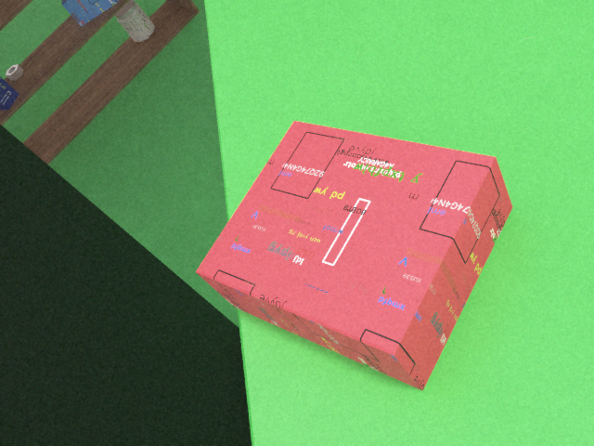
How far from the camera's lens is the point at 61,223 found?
0.821 metres

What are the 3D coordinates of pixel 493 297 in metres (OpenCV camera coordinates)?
(0.071, 0.027, 0.235)

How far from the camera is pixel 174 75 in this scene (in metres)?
1.779

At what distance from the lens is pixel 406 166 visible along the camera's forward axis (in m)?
0.242

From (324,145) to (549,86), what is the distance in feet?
0.326

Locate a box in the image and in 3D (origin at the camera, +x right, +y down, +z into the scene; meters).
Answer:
(362, 244), at (0.023, 0.008, 0.232)

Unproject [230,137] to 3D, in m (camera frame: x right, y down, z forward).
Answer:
(-0.036, -0.046, 0.351)

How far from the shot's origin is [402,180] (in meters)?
0.240

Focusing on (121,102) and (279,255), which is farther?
(121,102)

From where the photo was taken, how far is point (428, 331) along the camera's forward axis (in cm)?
21.9

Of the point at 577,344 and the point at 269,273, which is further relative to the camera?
the point at 269,273

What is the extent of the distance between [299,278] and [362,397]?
0.049 meters

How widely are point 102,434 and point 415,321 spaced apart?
24.31 inches

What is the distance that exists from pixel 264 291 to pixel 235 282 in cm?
1.5

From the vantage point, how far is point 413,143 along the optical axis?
0.247m

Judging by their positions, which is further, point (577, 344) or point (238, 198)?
point (238, 198)

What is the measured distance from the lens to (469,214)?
22.2 centimetres

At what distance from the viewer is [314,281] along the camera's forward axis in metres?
0.232
